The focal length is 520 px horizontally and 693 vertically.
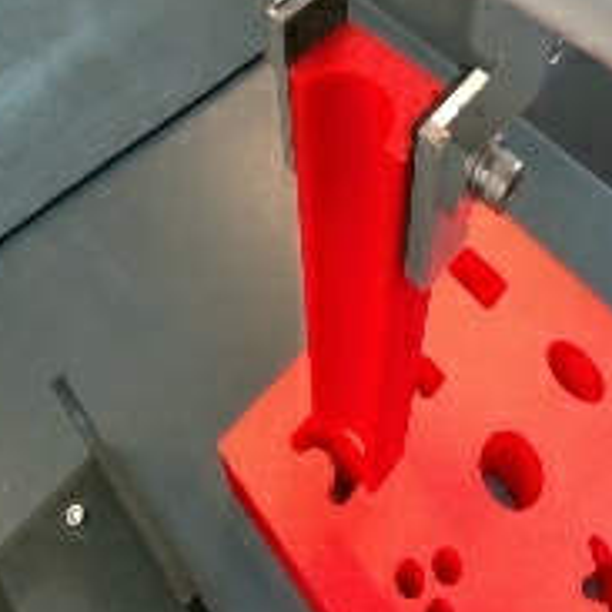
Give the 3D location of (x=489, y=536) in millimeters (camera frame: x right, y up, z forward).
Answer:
(97, -91, 268)

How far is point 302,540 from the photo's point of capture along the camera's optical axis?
271 millimetres

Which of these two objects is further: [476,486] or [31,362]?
[31,362]

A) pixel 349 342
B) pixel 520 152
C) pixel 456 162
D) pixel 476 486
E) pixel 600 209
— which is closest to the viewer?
pixel 456 162

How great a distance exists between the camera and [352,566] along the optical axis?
0.264 meters

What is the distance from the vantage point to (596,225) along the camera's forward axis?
42.2 centimetres

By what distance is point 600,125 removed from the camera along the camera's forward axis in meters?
0.421

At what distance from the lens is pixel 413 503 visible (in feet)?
0.909

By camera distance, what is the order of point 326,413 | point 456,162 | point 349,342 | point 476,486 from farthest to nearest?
1. point 476,486
2. point 326,413
3. point 349,342
4. point 456,162

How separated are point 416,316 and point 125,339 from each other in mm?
278

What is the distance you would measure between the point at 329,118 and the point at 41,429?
30.5 cm

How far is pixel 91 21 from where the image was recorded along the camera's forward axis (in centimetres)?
45.2

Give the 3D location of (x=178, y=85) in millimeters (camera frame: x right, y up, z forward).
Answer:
(-116, 152, 485)

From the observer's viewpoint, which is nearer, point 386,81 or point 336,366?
point 386,81

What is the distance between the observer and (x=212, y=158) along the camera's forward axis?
1.520ft

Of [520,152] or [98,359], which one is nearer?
[98,359]

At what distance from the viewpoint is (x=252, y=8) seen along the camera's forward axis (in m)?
0.516

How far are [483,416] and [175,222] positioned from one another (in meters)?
0.268

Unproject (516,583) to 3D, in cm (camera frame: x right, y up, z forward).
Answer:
(10.7, -10.6, 25.7)

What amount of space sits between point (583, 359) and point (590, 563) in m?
0.098

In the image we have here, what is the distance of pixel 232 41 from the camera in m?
0.508

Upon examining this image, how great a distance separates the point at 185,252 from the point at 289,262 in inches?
3.24

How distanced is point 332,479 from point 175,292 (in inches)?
7.12
